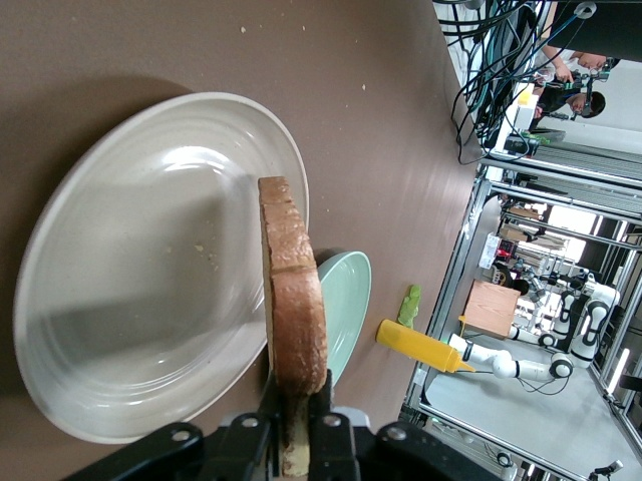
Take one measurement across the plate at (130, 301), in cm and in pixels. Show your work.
Physical size: about 18.0 cm
Edge pixels: (92, 441), (219, 93)
Size in the image = sqrt((219 - 92)^2 + (441 - 93)^2) = 370 px
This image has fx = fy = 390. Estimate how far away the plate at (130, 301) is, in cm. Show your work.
Distance = focal length * physical size / size in the image = 390 * 18.0 / 370 = 19.0 cm
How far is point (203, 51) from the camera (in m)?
0.20
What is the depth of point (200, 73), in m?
0.21
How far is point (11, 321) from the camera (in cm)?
16.2
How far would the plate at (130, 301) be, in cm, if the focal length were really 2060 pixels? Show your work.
Distance = focal length * physical size / size in the image = 2060 * 18.0 / 370 = 100.2 cm
